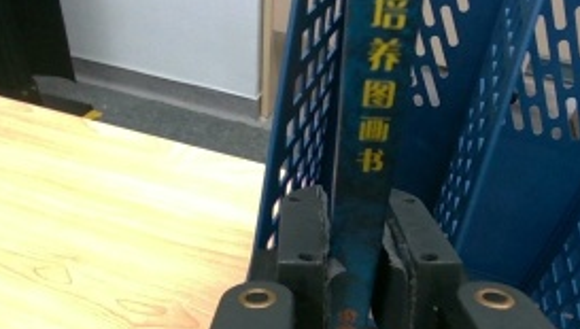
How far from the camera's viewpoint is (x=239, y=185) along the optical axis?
424mm

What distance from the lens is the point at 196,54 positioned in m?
1.63

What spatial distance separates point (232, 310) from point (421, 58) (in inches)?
9.26

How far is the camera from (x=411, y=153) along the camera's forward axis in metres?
0.30

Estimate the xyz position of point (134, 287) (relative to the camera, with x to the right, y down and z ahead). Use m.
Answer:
(-0.110, 0.088, 0.325)

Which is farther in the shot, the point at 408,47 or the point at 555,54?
the point at 555,54

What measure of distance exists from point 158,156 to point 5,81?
1.29m

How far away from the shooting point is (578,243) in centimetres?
26.0

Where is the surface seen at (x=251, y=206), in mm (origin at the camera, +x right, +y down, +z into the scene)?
(-33, 37, 402)

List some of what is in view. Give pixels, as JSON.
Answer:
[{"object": "thin blue book", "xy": [372, 113]}]

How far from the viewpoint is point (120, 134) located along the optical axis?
47.9cm

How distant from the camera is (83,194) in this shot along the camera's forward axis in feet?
1.32

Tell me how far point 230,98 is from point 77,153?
1.24 metres

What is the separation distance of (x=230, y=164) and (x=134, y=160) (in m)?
0.09

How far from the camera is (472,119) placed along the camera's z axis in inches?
9.11

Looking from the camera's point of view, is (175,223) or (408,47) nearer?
(408,47)

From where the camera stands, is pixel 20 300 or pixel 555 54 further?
pixel 20 300

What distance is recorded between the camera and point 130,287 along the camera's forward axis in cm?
32.5
